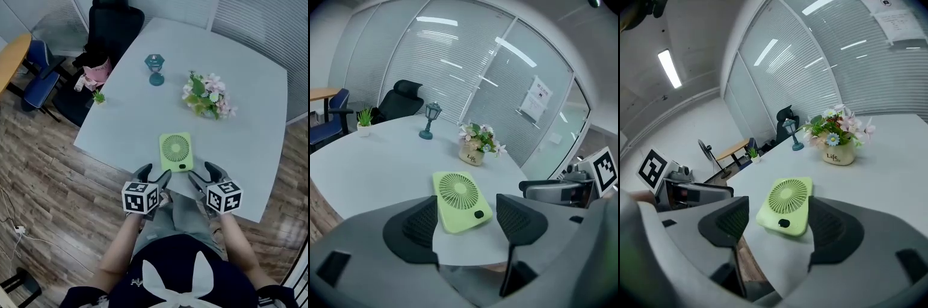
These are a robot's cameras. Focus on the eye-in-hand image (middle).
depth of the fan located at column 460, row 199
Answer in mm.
around 206 mm

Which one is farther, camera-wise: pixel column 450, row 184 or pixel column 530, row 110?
pixel column 530, row 110

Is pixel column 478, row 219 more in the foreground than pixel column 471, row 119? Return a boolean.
true

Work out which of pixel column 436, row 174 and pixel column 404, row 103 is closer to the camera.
pixel column 436, row 174

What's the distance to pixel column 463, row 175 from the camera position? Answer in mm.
around 283 mm

